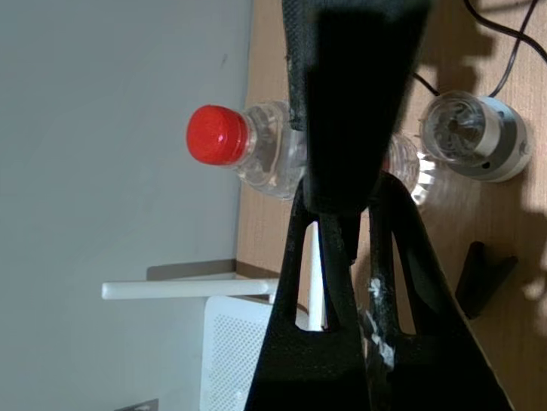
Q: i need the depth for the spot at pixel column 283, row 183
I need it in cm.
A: 32.1 cm.
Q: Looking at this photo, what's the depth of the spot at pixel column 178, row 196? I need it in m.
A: 0.505 m.
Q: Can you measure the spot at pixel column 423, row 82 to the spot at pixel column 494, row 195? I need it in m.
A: 0.118 m.
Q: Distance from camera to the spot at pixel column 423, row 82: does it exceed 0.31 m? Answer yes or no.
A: Yes.
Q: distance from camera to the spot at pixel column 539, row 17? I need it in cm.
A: 36.7 cm.
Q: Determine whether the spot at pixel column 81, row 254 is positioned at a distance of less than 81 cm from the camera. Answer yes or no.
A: Yes.
